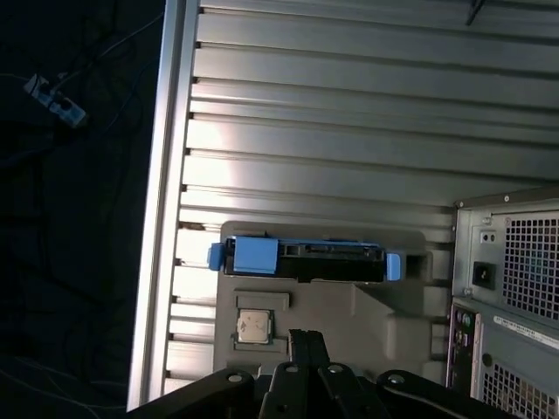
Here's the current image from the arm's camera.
Where along the depth axis is the bench at pixel (349, 131), counting from the camera? I need it in m. -> 0.378 m
Tell me the distance from the camera to the grey holder at pixel (384, 319). I need it in m. -> 0.239 m
Which is further off, the surface at (409, 156) or the surface at (540, 362)? -> The surface at (409, 156)
closest to cam between the surface at (424, 16) and the surface at (87, 323)? -> The surface at (424, 16)
What depth would a depth sensor at the camera report for the surface at (310, 275)? I need it in m. -> 0.216 m
what is distance between the bench at pixel (349, 131) and the grey holder at pixel (384, 319)
I need it in m. -> 0.215 m
